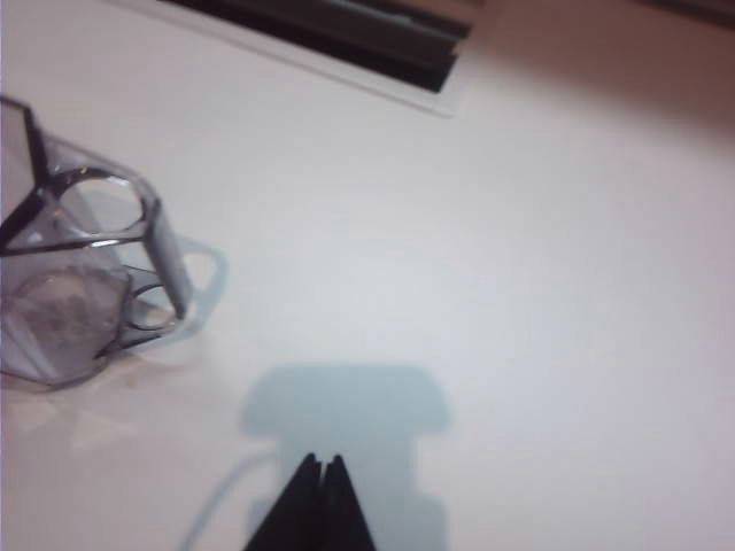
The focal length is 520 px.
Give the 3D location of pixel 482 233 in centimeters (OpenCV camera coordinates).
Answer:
(5.6, -2.1, 27.0)

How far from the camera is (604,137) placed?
11.87 inches

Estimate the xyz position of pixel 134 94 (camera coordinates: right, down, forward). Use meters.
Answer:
(-0.136, -0.102, 0.299)

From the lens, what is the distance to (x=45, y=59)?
1.009ft

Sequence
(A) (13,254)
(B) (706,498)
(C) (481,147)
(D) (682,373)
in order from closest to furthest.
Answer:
(A) (13,254) → (B) (706,498) → (D) (682,373) → (C) (481,147)

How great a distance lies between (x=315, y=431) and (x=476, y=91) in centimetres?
21.5

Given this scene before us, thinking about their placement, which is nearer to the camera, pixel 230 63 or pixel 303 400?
pixel 303 400

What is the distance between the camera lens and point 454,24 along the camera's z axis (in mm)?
337

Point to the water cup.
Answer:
(69, 277)

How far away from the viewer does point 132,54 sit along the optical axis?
0.312 m

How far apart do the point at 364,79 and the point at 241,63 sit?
7.4cm

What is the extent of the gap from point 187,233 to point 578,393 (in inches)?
7.91

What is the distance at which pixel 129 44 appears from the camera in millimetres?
315

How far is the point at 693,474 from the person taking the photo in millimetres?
224

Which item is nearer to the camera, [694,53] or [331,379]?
[331,379]

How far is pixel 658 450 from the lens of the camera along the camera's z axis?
227mm

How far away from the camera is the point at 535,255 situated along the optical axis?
26.6 centimetres

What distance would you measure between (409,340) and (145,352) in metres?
0.119
